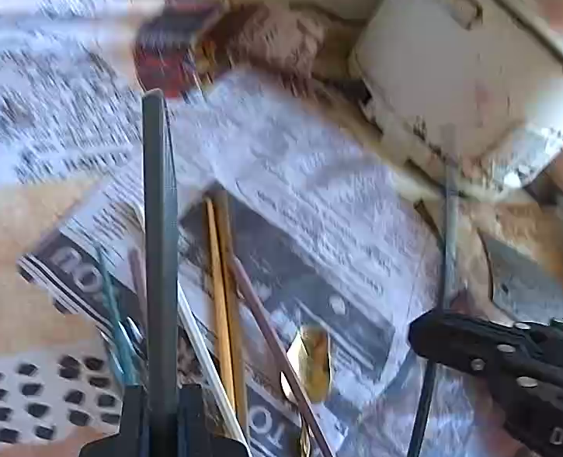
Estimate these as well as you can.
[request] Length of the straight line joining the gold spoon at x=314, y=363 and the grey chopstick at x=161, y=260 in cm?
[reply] roughly 20.9 centimetres
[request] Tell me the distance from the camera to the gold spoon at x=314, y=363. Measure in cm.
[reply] roughly 28.9 centimetres
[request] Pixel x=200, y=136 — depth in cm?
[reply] roughly 36.0 centimetres
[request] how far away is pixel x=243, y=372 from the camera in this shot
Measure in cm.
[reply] roughly 25.6 centimetres
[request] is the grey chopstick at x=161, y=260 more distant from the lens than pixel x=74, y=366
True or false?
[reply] false
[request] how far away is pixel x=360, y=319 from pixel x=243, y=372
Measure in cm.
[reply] roughly 10.7 centimetres
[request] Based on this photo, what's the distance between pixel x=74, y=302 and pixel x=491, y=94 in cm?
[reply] roughly 37.4 centimetres
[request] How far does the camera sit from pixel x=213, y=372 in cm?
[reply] roughly 24.6 centimetres
